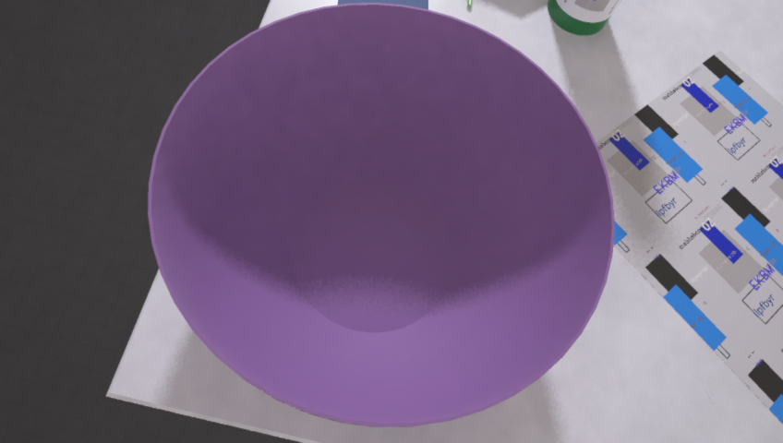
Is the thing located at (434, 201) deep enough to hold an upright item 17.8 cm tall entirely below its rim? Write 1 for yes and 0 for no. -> 0
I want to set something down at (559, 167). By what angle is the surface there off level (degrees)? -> about 75°
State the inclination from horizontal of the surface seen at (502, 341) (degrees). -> about 55°
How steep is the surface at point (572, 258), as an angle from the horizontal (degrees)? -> about 75°
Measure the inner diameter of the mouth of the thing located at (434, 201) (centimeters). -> about 21.4 cm
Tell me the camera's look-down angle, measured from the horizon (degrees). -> about 66°
